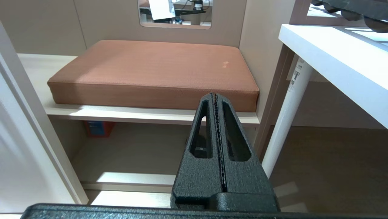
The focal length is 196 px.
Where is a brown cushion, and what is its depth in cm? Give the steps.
Position in the image: (154, 66)
Edges: (59, 70), (254, 79)
Size in pixels = √((254 − 59)² + (79 − 70)²) = 195 px
Actual size ≈ 64.4 cm
Distance = focal length × actual size ÷ size in pixels = 196 × 64.4 ÷ 195 = 64.7 cm
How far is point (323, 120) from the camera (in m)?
1.274
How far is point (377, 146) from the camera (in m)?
1.135
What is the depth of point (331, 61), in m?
0.282
